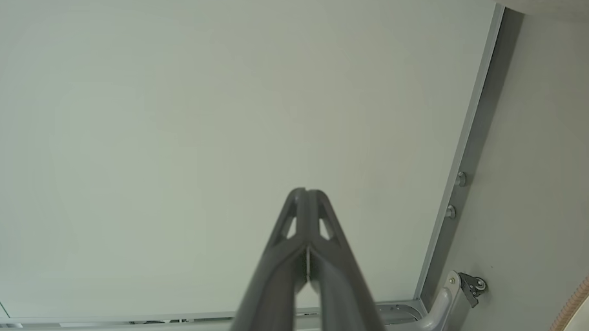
Measured from the camera, the farther of point (192, 238) and point (567, 216) is point (192, 238).
The depth of point (68, 178) is 64 cm.
Point (327, 50) is at a depth of 59 cm.
The camera is separated from point (542, 110) by 56 cm.
